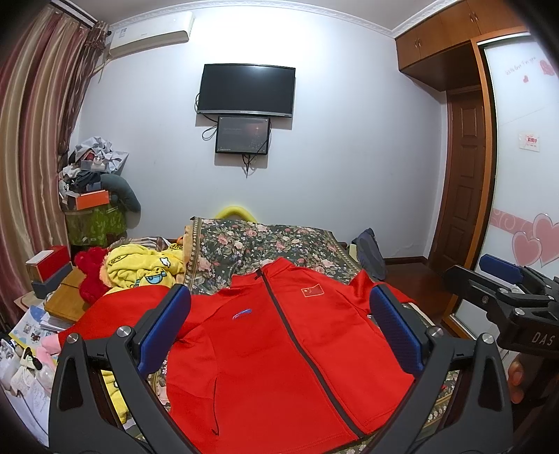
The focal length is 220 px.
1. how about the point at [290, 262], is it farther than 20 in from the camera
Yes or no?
Yes
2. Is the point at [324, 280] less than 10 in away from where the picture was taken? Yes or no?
No
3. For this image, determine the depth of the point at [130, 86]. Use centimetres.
122.3 cm
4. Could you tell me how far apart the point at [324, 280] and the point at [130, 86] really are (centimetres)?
207.6 cm
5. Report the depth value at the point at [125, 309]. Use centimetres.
40.4 cm
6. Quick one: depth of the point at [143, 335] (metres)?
0.065 m
